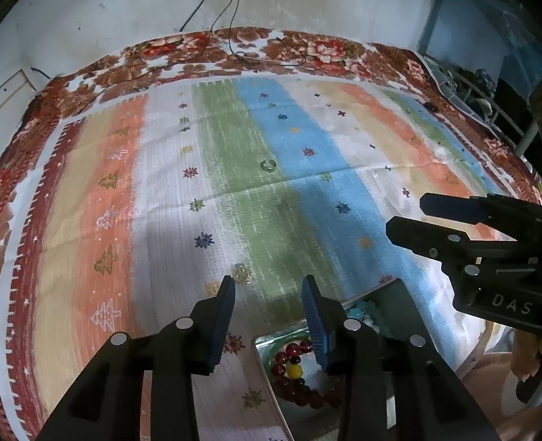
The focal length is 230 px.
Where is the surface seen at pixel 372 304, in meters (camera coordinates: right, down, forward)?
(0.105, 0.086, 0.203)

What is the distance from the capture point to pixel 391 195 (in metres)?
0.328

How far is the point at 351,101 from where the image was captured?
1.704 feet

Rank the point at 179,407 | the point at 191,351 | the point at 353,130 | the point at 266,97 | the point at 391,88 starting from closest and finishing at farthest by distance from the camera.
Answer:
the point at 179,407, the point at 191,351, the point at 353,130, the point at 266,97, the point at 391,88

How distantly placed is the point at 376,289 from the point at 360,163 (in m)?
0.256

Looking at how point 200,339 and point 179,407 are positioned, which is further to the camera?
point 200,339

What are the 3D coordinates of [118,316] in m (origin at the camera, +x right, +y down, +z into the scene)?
(-0.160, 0.100, 0.180)

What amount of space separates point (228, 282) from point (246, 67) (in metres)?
0.693

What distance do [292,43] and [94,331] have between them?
3.335ft

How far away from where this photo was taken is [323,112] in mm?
448

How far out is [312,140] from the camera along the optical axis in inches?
14.86

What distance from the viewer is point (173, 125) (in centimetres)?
37.4

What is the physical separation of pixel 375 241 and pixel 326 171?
0.429 ft

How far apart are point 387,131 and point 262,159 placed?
12.90 inches

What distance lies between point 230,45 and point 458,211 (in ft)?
2.958

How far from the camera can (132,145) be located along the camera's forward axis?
1.092 feet

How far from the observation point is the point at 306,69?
0.640 meters

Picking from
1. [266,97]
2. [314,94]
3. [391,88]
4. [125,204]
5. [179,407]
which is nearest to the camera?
[179,407]

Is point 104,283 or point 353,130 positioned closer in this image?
point 104,283

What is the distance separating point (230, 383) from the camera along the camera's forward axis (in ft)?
0.540

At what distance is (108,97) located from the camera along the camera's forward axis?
1.461ft

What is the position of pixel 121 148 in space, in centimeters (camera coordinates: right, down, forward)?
(-26.8, -13.2, 32.6)

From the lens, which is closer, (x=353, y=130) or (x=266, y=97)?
(x=353, y=130)
